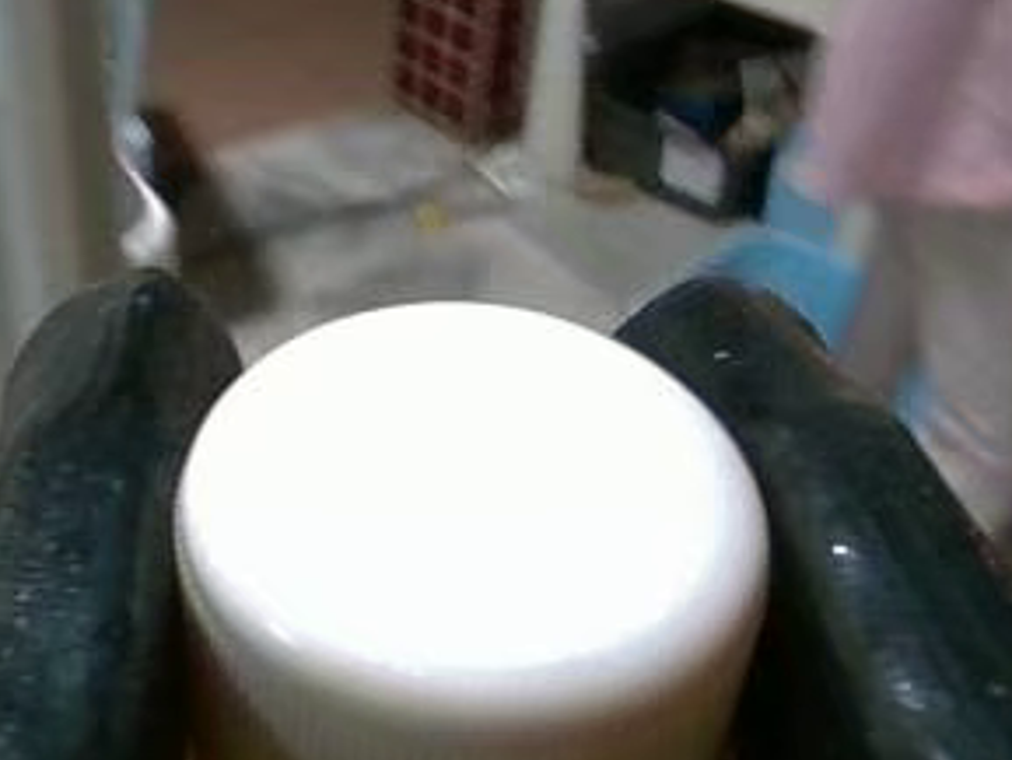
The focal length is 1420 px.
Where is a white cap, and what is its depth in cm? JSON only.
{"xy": [474, 537], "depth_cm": 6.5}
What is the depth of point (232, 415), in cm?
7.3
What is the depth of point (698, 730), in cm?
6.3
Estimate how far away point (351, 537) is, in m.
0.065
